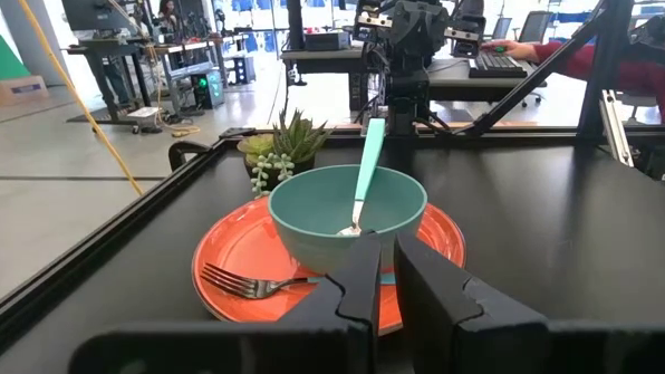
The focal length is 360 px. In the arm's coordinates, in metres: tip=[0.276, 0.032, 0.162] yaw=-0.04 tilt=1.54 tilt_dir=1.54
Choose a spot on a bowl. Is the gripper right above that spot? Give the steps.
Bowl: pixel (329, 223)
Where the gripper would land: below the picture
Offset right in the picture ≈ -0.048 m
Offset up in the picture ≈ 0.267 m
Picture right, in the arm's axes = (cos(yaw), sin(yaw)) = (cos(-0.04), sin(-0.04)) = (0.999, -0.040)
Picture up, in the arm's axes = (-sin(yaw), cos(yaw)) = (0.040, 0.999)
Move = offset right × picture right + offset up × picture up = -0.048 × (0.999, -0.040) + 0.267 × (0.040, 0.999) = (-0.037, 0.269) m
Target = tip + move = (0.276, 0.032) + (-0.037, 0.269) = (0.239, 0.301) m
Length of the move = √((-0.037)² + 0.269²) = 0.272 m
Lined up (within 0.02 m)? 0.272 ≥ 0.02, so no
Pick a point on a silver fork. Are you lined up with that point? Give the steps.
Silver fork: pixel (247, 284)
Where the gripper would land: below the picture
Offset right in the picture ≈ -0.116 m
Offset up in the picture ≈ 0.173 m
Picture right, in the arm's axes = (cos(yaw), sin(yaw)) = (cos(-0.04), sin(-0.04)) = (0.999, -0.040)
Picture up, in the arm's axes = (-sin(yaw), cos(yaw)) = (0.040, 0.999)
Move = offset right × picture right + offset up × picture up = -0.116 × (0.999, -0.040) + 0.173 × (0.040, 0.999) = (-0.109, 0.177) m
Target = tip + move = (0.276, 0.032) + (-0.109, 0.177) = (0.167, 0.209) m
Length of the move = √((-0.109)² + 0.177²) = 0.208 m
Lined up (within 0.02 m)? 0.208 ≥ 0.02, so no
